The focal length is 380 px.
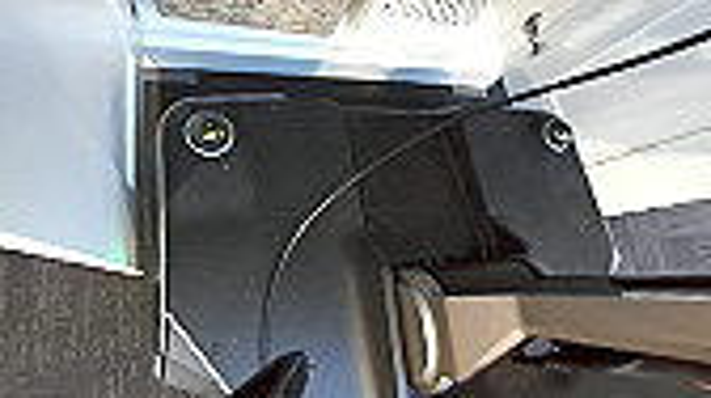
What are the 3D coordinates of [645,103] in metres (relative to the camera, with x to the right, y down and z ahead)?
(0.508, -0.182, 0.648)

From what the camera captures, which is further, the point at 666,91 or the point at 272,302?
the point at 666,91

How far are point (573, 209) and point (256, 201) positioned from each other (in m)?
0.498

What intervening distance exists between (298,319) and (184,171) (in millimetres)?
204

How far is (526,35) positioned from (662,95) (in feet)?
0.981

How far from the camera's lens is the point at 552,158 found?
62.8 centimetres

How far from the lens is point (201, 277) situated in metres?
0.389

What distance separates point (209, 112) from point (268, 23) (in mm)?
282

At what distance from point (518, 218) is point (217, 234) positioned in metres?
0.421

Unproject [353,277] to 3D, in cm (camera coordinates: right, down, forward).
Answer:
(0.4, 7.8, 43.7)

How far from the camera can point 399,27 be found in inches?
31.97

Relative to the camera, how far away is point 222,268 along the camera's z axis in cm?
39.8

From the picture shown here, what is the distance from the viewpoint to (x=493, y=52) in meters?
0.900

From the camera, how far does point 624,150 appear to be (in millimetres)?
692

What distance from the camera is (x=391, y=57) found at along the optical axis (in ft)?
2.632

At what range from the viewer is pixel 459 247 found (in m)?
0.538

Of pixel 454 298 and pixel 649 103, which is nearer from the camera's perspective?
pixel 454 298

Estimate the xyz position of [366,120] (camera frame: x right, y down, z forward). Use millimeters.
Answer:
(24, -135, 579)

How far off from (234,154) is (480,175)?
351mm

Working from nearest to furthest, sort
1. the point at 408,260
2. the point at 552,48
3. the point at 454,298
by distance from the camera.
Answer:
the point at 454,298
the point at 408,260
the point at 552,48

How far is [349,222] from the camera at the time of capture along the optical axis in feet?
1.525

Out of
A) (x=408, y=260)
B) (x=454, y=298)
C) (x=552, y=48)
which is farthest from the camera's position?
(x=552, y=48)
